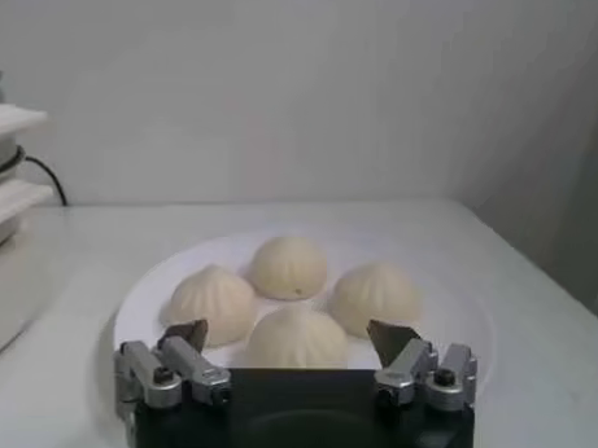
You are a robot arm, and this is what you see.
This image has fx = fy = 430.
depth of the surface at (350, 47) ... 0.617 m
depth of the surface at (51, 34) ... 0.582 m
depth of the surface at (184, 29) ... 0.591 m
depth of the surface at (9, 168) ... 0.330 m
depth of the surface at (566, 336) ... 0.387 m
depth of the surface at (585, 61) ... 0.651 m
